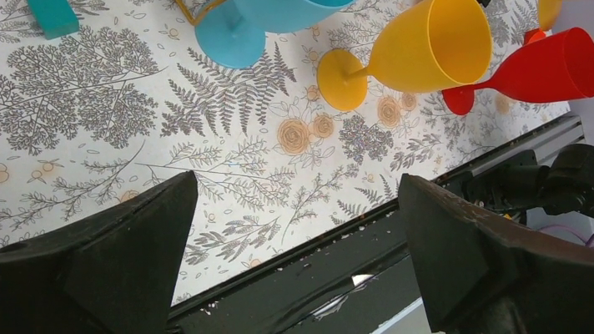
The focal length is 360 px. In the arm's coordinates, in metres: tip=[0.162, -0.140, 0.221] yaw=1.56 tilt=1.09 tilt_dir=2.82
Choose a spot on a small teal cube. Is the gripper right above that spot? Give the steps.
Small teal cube: at (50, 7)
Where the gripper would land: (185, 183)
Offset right in the picture ≈ -0.113 m
Offset up in the picture ≈ 0.132 m
Picture right, in the arm's axes = (cos(yaw), sin(yaw)) = (cos(1.56), sin(1.56)) = (0.011, 1.000)
Picture up, in the arm's axes = (-sin(yaw), cos(yaw)) = (-1.000, 0.011)
Move = offset right × picture right + offset up × picture up = -0.113 × (0.011, 1.000) + 0.132 × (-1.000, 0.011) = (-0.133, -0.112) m
New position = tip + move = (0.162, -0.140) + (-0.133, -0.112) = (0.029, -0.252) m
Length of the move = √((-0.133)² + (-0.112)²) = 0.174 m
Lined up (within 0.02 m)? 0.174 ≥ 0.02, so no
